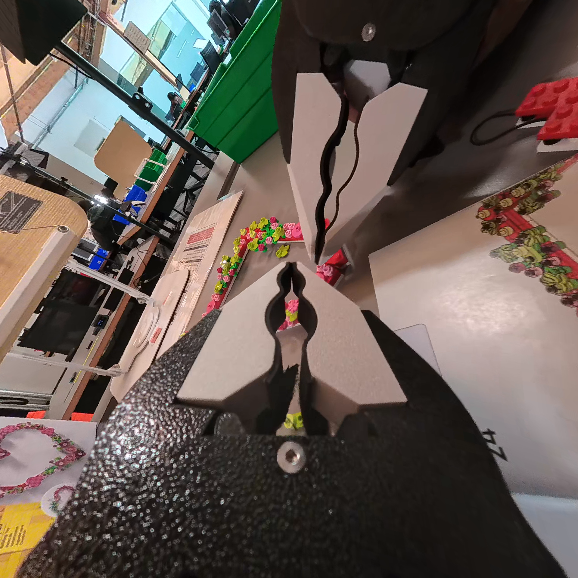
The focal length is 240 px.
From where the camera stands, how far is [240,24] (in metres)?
3.967

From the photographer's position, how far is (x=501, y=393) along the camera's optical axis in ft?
0.297

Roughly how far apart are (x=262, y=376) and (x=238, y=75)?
0.411m

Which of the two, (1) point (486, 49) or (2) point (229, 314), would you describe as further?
(1) point (486, 49)

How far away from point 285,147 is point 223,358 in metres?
0.120

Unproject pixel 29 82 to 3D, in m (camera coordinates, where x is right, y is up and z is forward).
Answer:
(-5.104, 4.072, 4.778)

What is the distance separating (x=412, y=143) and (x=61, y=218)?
0.491 meters

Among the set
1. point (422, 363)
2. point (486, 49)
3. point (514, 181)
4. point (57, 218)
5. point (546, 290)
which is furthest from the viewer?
point (57, 218)

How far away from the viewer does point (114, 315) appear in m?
1.360

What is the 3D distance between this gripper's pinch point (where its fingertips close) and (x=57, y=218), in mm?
433

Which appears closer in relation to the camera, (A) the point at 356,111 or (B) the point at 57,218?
(A) the point at 356,111

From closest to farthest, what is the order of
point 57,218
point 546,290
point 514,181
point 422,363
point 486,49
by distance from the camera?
point 422,363
point 546,290
point 514,181
point 486,49
point 57,218

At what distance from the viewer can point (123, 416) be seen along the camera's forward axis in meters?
0.060

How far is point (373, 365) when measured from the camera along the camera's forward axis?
0.074m

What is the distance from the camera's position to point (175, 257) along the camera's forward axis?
507mm

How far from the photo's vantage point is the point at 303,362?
0.075 m

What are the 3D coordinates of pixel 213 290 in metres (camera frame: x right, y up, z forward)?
(-0.099, -0.002, 0.317)

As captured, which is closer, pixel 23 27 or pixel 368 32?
pixel 368 32

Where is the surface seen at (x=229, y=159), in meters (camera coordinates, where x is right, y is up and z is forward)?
(-0.132, 0.289, 0.541)

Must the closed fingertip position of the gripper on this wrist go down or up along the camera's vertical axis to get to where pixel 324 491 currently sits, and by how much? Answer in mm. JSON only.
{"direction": "down", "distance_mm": 53}

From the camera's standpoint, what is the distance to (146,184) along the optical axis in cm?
191.1

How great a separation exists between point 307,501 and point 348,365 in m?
0.037

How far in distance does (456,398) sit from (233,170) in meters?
0.518

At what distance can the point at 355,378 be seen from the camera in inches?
2.76

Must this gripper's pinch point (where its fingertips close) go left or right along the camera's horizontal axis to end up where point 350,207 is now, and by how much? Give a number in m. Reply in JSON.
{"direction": "right", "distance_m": 0.035}

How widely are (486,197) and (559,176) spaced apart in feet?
0.086

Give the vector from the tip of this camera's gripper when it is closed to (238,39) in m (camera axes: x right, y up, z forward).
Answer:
(-0.094, 0.448, 0.299)
